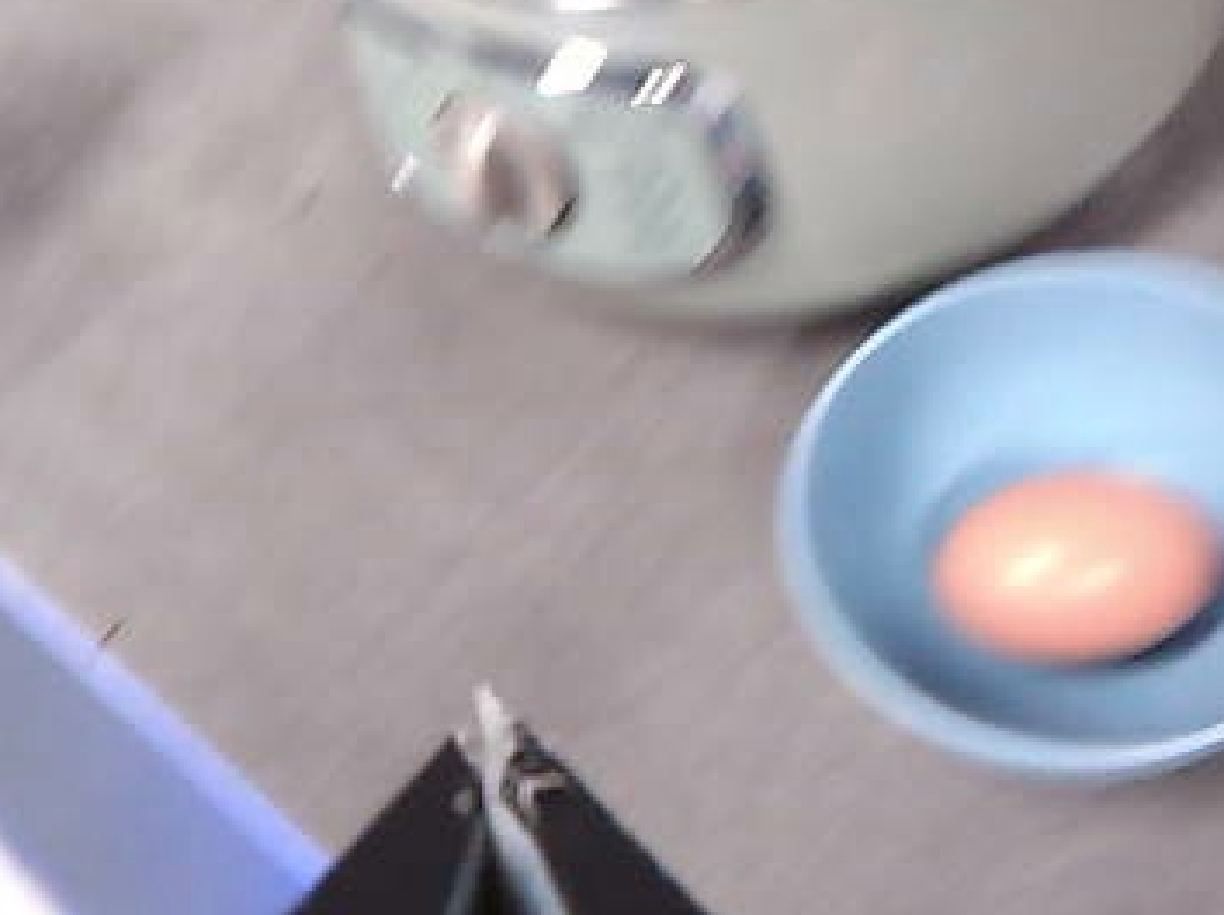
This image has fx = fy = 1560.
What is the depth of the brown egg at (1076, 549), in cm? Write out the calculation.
Physical size ≈ 4.5 cm
Edge pixels: (1076, 469), (1076, 667)
Size in pixels = 667 − 469 = 198 px
Depth = focal length × physical size / size in pixels = 1560 × 4.5 / 198 = 35.5 cm
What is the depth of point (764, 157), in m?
0.360
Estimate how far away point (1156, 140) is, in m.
0.437
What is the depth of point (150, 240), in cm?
53.0
